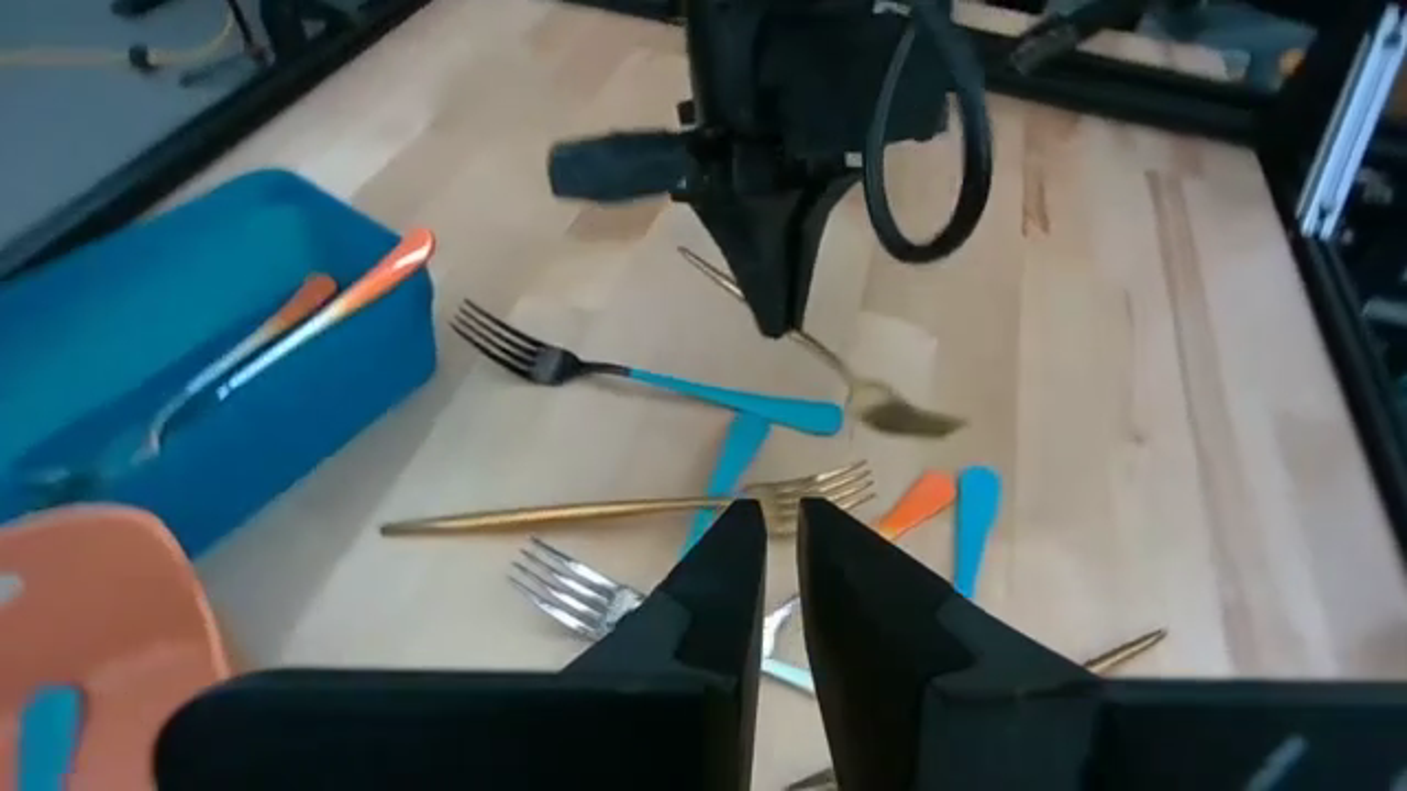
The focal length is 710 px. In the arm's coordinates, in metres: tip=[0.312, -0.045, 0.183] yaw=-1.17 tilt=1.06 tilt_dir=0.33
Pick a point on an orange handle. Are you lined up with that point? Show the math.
Orange handle: at (931, 495)
Going straight down, the gripper lands: below the picture
Offset right in the picture ≈ 0.116 m
Offset up in the picture ≈ 0.130 m
Picture right, in the arm's axes = (cos(yaw), sin(yaw)) = (cos(-1.17), sin(-1.17)) = (0.390, -0.921)
Picture up, in the arm's axes = (-sin(yaw), cos(yaw)) = (0.921, 0.390)
Move = offset right · picture right + offset up · picture up = 0.116 · (0.390, -0.921) + 0.130 · (0.921, 0.390) = (0.165, -0.056) m
Target = tip + move = (0.312, -0.045) + (0.165, -0.056) = (0.477, -0.101) m
Distance to move = √(0.165² + (-0.056)²) = 0.174 m
Lined up (within 0.02 m)? 0.174 ≥ 0.02, so no
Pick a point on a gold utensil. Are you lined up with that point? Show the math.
Gold utensil: at (876, 405)
Going straight down, the gripper lands: below the picture
Offset right in the picture ≈ 0.097 m
Offset up in the picture ≈ 0.186 m
Picture right, in the arm's axes = (cos(yaw), sin(yaw)) = (cos(-1.17), sin(-1.17)) = (0.390, -0.921)
Picture up, in the arm's axes = (-sin(yaw), cos(yaw)) = (0.921, 0.390)
Move = offset right · picture right + offset up · picture up = 0.097 · (0.390, -0.921) + 0.186 · (0.921, 0.390) = (0.209, -0.017) m
Target = tip + move = (0.312, -0.045) + (0.209, -0.017) = (0.521, -0.062) m
Distance to move = √(0.209² + (-0.017)²) = 0.210 m
Lined up (within 0.02 m)? 0.210 ≥ 0.02, so no
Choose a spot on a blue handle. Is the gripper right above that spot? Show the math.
Blue handle: at (807, 416)
Going straight down, the gripper lands: below the picture
Offset right in the picture ≈ 0.060 m
Offset up in the picture ≈ 0.175 m
Picture right, in the arm's axes = (cos(yaw), sin(yaw)) = (cos(-1.17), sin(-1.17)) = (0.390, -0.921)
Picture up, in the arm's axes = (-sin(yaw), cos(yaw)) = (0.921, 0.390)
Move = offset right · picture right + offset up · picture up = 0.060 · (0.390, -0.921) + 0.175 · (0.921, 0.390) = (0.185, 0.013) m
Target = tip + move = (0.312, -0.045) + (0.185, 0.013) = (0.497, -0.032) m
Distance to move = √(0.185² + 0.013²) = 0.185 m
Lined up (within 0.02 m)? 0.185 ≥ 0.02, so no
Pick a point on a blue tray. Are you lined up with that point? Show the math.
Blue tray: at (135, 308)
Going straight down, the gripper lands: below the picture
Offset right in the picture ≈ -0.268 m
Offset up in the picture ≈ 0.196 m
Picture right, in the arm's axes = (cos(yaw), sin(yaw)) = (cos(-1.17), sin(-1.17)) = (0.390, -0.921)
Picture up, in the arm's axes = (-sin(yaw), cos(yaw)) = (0.921, 0.390)
Move = offset right · picture right + offset up · picture up = -0.268 · (0.390, -0.921) + 0.196 · (0.921, 0.390) = (0.076, 0.323) m
Target = tip + move = (0.312, -0.045) + (0.076, 0.323) = (0.388, 0.278) m
Distance to move = √(0.076² + 0.323²) = 0.332 m
Lined up (within 0.02 m)? 0.332 ≥ 0.02, so no
